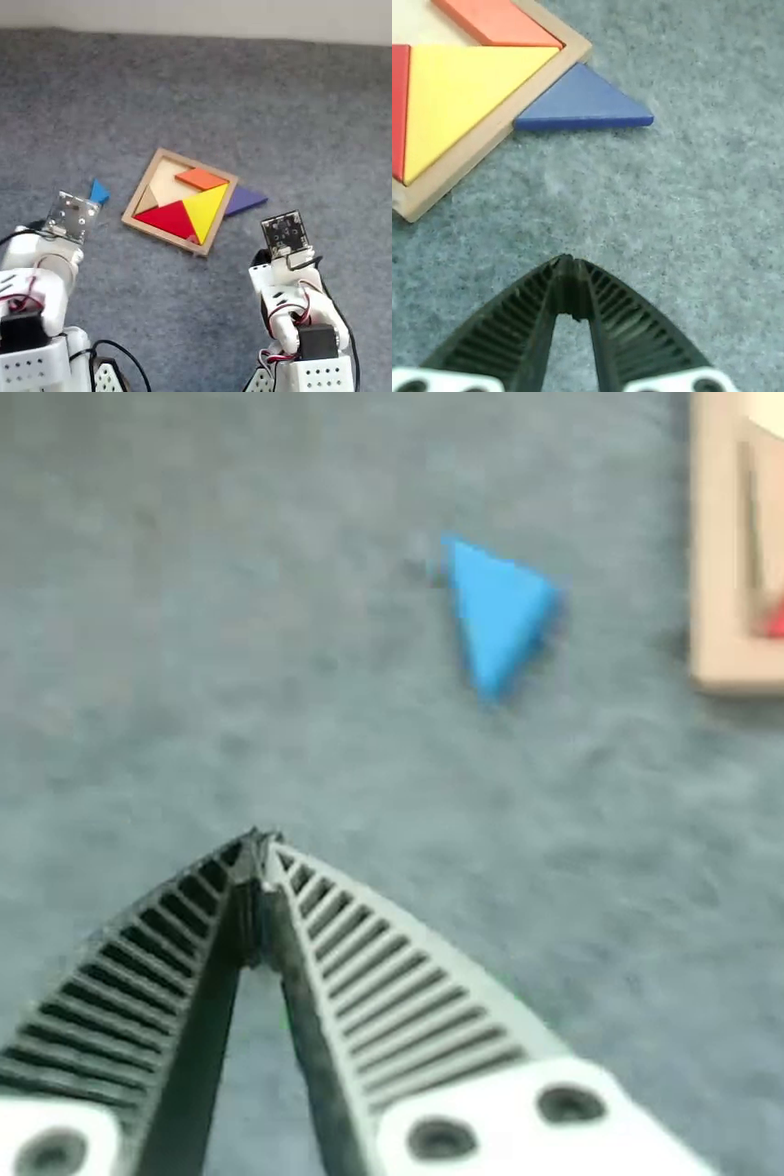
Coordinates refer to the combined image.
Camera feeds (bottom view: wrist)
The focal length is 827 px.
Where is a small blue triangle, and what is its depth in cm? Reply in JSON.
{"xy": [501, 611], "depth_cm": 20.4}
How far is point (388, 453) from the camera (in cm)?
24.6
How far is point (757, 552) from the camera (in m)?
0.187
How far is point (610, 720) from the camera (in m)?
0.193
